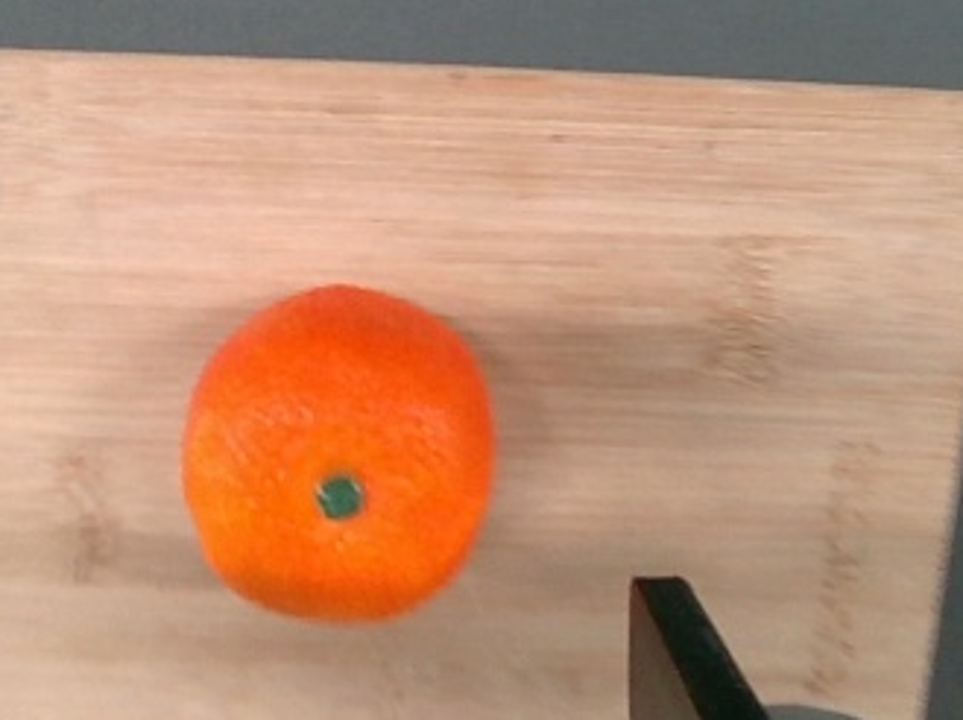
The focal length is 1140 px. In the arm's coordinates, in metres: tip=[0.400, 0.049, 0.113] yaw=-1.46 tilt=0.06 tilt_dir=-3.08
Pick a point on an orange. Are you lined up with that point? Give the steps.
Orange: pixel (343, 425)
Going straight down, the gripper lands at: (321, 510)
Offset right in the image ≈ 0.005 m
Offset up in the image ≈ 0.016 m
Image right, in the arm's axes = (cos(yaw), sin(yaw)) = (cos(-1.46), sin(-1.46)) = (0.111, -0.994)
Image up, in the arm's axes = (-sin(yaw), cos(yaw)) = (0.994, 0.111)
Move = offset right × image right + offset up × image up = 0.005 × (0.111, -0.994) + 0.016 × (0.994, 0.111) = (0.016, -0.003) m
New position = tip + move = (0.400, 0.049) + (0.016, -0.003) = (0.416, 0.046) m
Length of the move = √(0.016² + (-0.003)²) = 0.016 m
Lined up (within 0.02 m)? 0.016 < 0.02, so yes
